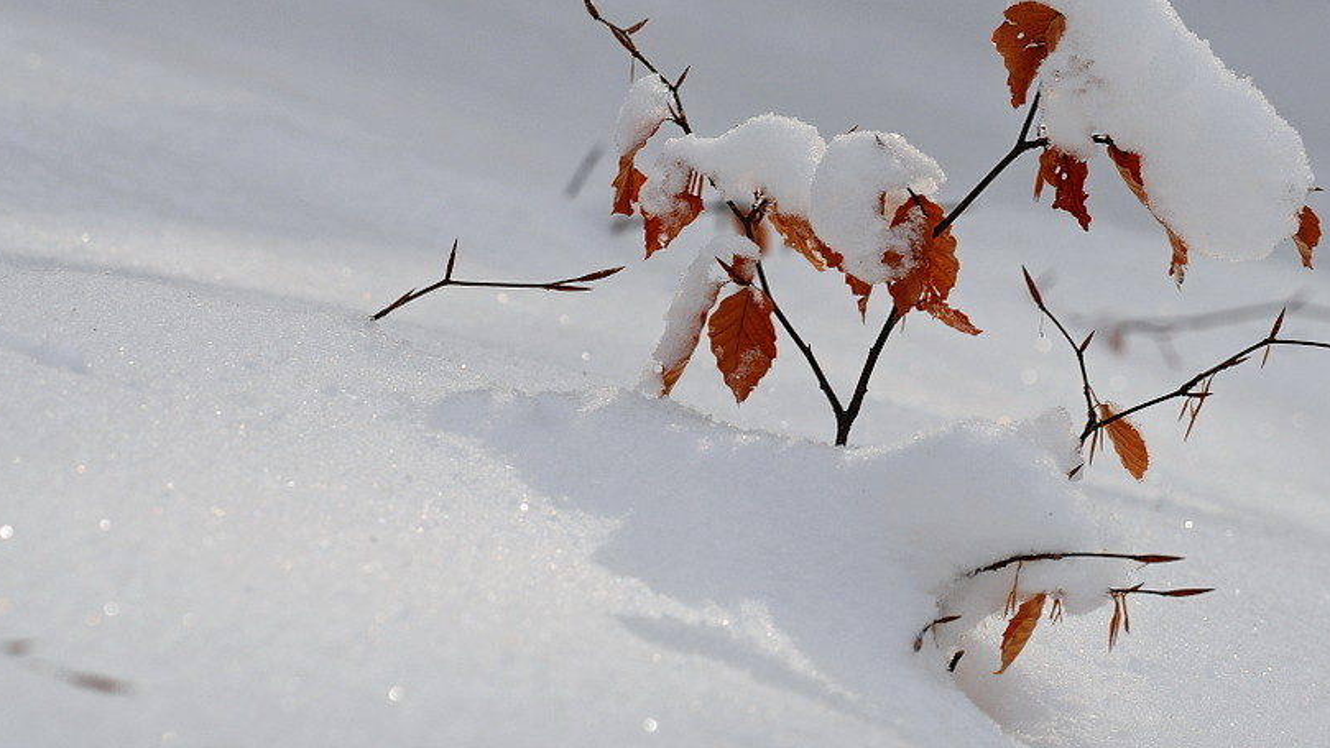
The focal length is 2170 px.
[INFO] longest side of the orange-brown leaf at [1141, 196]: 6 cm
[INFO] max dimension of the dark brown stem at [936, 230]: 17 cm
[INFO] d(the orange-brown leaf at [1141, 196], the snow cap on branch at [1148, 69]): 5 cm
